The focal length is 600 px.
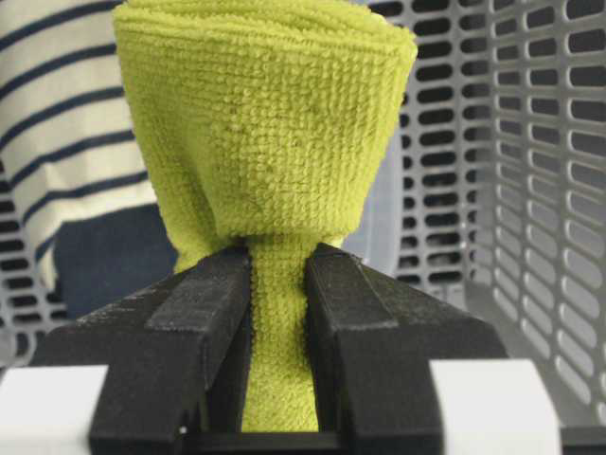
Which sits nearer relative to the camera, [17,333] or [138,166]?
[138,166]

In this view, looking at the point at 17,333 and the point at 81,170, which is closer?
the point at 81,170

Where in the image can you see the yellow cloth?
[266,124]

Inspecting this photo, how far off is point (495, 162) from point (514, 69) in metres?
0.06

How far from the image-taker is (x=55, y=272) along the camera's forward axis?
0.31 meters

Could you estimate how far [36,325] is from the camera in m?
0.41

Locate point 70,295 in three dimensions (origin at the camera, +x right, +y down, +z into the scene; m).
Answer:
(-0.114, 0.037, 0.308)

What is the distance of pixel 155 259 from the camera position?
300mm

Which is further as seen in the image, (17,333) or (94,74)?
(17,333)

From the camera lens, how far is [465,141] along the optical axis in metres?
0.39

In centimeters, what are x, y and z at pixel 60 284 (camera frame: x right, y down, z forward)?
(-11.9, 3.1, 30.9)

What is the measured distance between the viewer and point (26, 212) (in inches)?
12.14

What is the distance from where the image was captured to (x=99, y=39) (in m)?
0.28

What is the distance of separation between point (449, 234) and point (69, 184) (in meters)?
0.24

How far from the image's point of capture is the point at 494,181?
373mm

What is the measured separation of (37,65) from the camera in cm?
28.8

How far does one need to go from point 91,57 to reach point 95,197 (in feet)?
0.22

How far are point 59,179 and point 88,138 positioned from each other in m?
0.03
